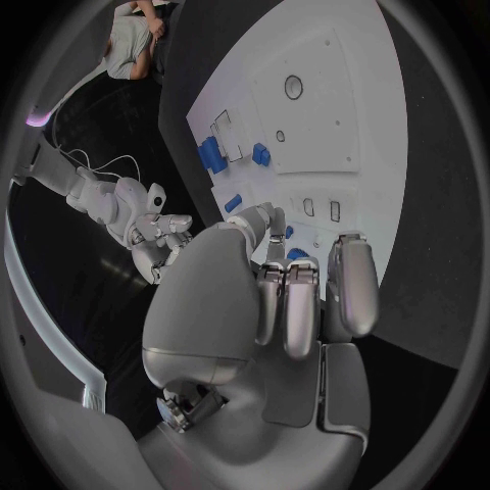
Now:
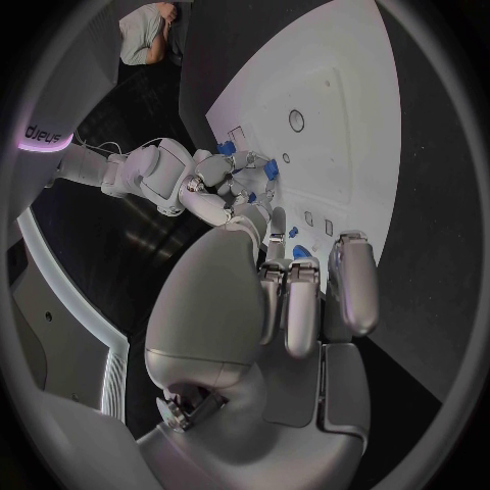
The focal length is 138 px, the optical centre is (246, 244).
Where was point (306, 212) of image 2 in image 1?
[306, 200]
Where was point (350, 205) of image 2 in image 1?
[360, 174]
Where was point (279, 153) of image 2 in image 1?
[271, 132]
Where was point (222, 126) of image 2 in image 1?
[203, 122]
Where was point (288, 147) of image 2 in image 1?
[283, 122]
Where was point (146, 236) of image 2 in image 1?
[120, 263]
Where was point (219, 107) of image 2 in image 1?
[202, 101]
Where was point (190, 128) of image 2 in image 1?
[168, 139]
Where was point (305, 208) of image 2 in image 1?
[304, 195]
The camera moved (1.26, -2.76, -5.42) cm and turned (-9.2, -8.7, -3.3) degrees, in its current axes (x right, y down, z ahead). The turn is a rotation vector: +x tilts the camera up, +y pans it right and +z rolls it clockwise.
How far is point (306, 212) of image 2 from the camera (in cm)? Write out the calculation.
Match in image 1: (306, 200)
Lens distortion: too large to triangulate
Depth by eye: about 20.2 cm
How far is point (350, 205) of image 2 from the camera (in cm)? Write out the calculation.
Match in image 1: (360, 174)
Lens distortion: too large to triangulate
Depth by eye: about 12.9 cm
